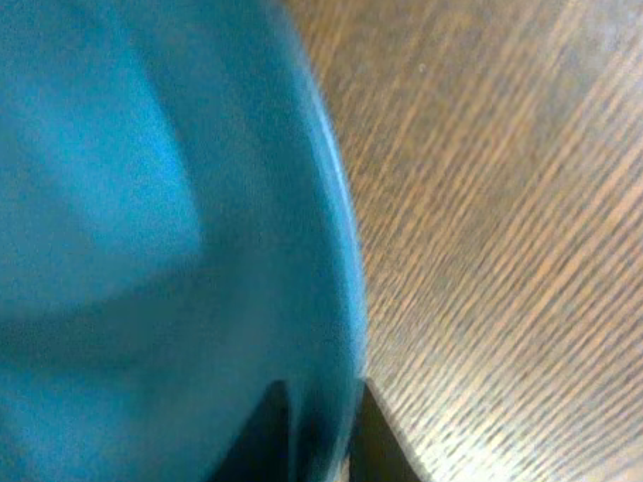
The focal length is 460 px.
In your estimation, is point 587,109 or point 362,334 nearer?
point 587,109

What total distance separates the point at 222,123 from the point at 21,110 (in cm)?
5.1

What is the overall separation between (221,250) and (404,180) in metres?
0.048

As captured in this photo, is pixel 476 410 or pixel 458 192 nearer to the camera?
pixel 458 192

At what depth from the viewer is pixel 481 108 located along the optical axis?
9.4cm

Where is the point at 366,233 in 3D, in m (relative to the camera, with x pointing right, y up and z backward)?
(0.011, 0.002, -0.110)

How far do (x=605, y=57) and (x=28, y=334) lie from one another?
164 mm

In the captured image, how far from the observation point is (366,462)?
0.205ft

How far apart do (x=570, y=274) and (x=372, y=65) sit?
6.5 centimetres

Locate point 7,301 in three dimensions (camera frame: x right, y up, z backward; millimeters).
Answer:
(-94, -18, -133)

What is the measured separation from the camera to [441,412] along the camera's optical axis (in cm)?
13.1

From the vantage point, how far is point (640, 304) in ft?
0.352

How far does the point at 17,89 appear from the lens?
0.105 metres

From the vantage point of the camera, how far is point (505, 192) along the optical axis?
0.330ft

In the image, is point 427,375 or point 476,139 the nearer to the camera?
point 476,139

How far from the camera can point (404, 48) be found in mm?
91

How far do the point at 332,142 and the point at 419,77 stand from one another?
22mm

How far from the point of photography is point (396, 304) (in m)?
0.118

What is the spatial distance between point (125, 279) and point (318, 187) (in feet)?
0.196

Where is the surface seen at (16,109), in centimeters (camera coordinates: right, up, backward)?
(-7.4, 3.2, -10.7)

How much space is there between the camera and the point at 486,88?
0.092 m
